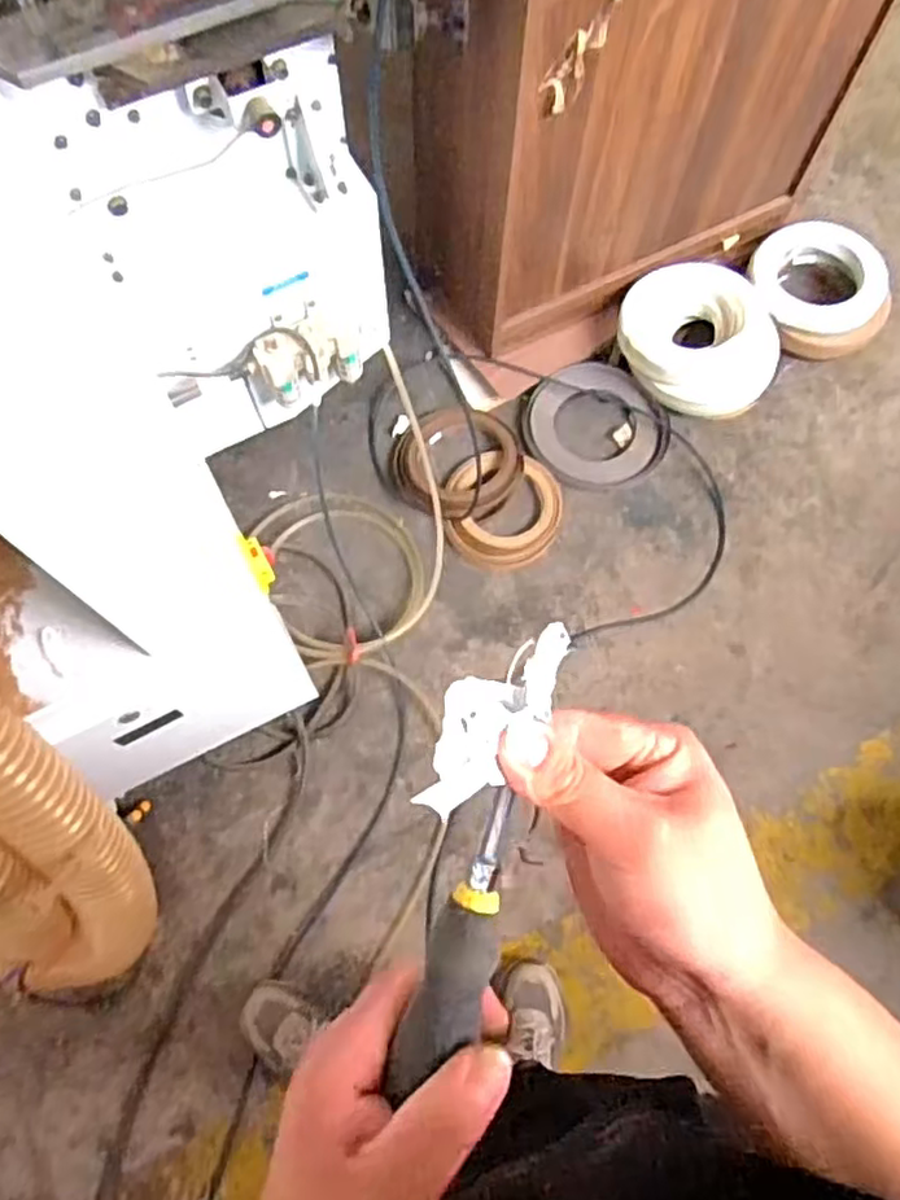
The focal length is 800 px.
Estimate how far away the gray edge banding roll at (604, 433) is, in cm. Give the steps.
Edge pixels: (520, 431), (669, 431)
Real span ≈ 32.9 cm
Span in the image = 669 − 520 = 149 px
Distance = focal length × real span / span in the image = 800 × 32.9 / 149 = 176.6 cm
